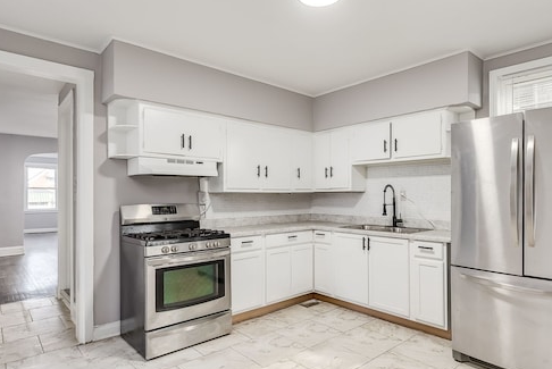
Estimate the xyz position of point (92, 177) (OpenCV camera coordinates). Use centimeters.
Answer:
(-165, -6, 330)

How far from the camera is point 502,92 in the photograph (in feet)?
11.4

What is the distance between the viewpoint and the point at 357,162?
4.33 m

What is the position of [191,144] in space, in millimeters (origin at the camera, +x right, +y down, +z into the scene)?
(-841, -392, 3659)

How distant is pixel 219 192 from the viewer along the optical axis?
4.08 metres

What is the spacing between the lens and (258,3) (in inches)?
103

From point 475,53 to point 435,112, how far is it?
0.61m

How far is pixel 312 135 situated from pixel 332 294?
208 centimetres

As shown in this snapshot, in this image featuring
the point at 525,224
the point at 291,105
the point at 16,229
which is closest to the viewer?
the point at 525,224

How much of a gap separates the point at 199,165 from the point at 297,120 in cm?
158

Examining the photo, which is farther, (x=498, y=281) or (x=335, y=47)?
(x=335, y=47)

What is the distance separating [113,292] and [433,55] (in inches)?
148

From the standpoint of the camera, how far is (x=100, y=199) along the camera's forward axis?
335 cm

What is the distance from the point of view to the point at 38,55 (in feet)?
10.2

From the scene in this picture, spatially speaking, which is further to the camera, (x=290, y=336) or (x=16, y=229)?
(x=16, y=229)

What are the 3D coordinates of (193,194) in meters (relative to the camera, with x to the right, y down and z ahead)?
(-0.91, 0.12, 4.05)

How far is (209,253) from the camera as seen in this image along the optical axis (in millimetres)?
3311

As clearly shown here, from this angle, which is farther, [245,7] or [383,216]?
[383,216]

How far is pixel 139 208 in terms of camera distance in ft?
11.6

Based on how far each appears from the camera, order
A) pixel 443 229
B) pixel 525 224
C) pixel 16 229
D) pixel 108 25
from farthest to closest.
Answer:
pixel 16 229
pixel 443 229
pixel 108 25
pixel 525 224

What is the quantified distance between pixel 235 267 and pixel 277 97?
2.12 metres

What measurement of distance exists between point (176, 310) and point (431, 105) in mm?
3062

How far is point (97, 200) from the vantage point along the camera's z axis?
3.33 meters
